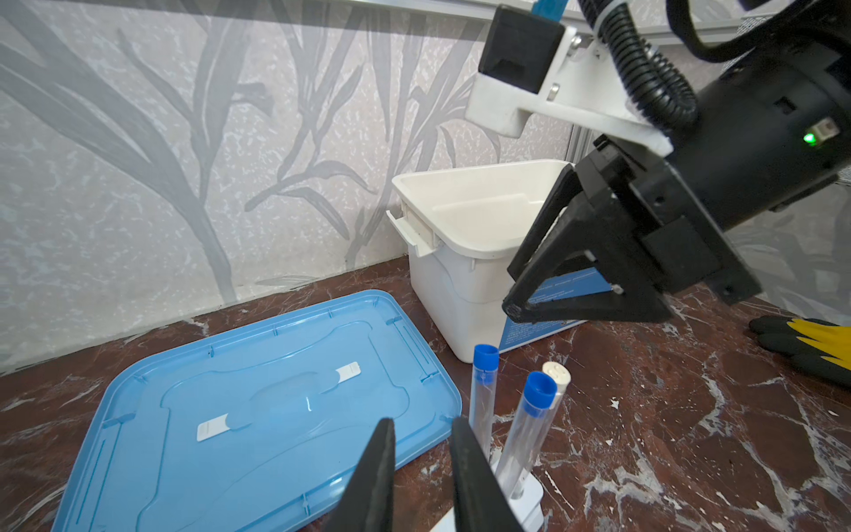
If a vertical line through the gripper splits the frame and I delete the piece holding the white cap at pixel (554, 368), is it the left or right piece that gets deleted?

Right

Printing this photo line by line beginning at the top, would the white cap at pixel (554, 368) start printing later than the test tube at pixel (518, 457)?

No

